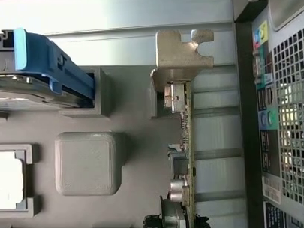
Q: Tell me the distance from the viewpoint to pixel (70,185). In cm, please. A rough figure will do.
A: 13 cm
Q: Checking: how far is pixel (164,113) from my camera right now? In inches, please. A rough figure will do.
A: 10 in
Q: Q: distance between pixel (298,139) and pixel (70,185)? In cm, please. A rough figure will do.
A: 15 cm
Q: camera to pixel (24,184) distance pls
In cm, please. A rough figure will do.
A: 26 cm
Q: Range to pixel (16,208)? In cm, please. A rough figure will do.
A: 26 cm
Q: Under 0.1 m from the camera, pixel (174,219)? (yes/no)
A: No
